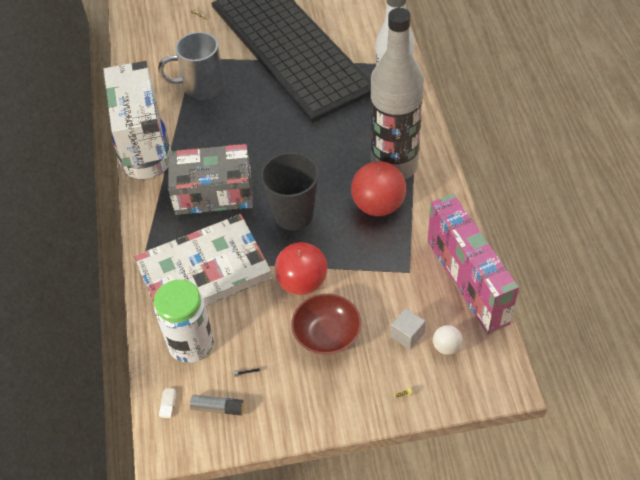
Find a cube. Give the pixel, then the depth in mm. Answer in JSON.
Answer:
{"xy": [408, 328], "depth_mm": 1246}

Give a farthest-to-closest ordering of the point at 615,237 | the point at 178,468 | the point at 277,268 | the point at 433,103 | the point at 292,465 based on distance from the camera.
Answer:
the point at 615,237 → the point at 292,465 → the point at 433,103 → the point at 277,268 → the point at 178,468

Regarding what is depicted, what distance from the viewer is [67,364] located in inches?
70.78

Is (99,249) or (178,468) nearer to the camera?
(178,468)

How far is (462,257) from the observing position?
1255 millimetres

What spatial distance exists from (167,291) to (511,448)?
1.075m

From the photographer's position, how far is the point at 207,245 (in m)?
1.360

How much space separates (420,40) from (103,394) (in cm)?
141.2

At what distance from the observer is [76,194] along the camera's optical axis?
7.182 ft

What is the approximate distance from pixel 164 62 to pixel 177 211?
276 millimetres

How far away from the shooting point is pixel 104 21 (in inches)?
113.39

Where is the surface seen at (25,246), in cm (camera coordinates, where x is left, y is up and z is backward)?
(52.4, -1.2, -162.8)

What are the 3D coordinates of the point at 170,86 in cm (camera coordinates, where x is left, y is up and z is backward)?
(26.0, 26.7, -159.2)

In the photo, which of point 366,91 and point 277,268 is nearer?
point 277,268

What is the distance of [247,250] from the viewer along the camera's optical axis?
1.351 m

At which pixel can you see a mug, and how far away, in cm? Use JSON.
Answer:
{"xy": [199, 72], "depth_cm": 151.6}

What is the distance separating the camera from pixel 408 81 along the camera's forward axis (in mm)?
1284

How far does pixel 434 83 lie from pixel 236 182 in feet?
4.622

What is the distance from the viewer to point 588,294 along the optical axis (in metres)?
2.209
